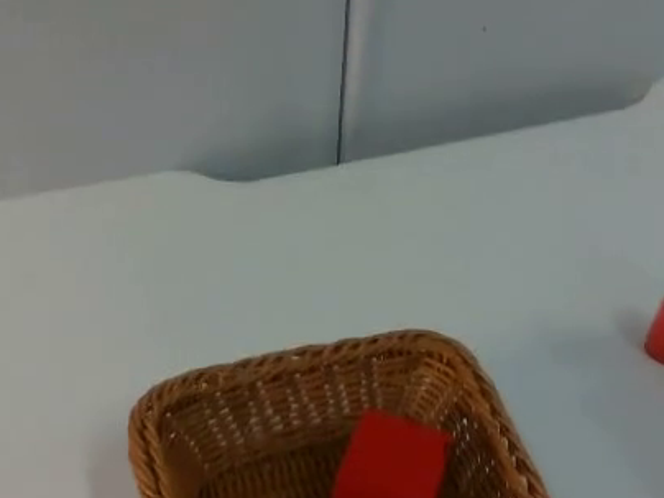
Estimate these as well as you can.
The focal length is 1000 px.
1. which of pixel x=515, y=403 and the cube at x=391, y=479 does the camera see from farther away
I think pixel x=515, y=403.
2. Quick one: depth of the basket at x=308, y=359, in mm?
532 mm or so.
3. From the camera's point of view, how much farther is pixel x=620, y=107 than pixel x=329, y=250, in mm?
by 185 mm
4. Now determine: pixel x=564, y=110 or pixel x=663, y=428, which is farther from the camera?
The more distant is pixel x=564, y=110.
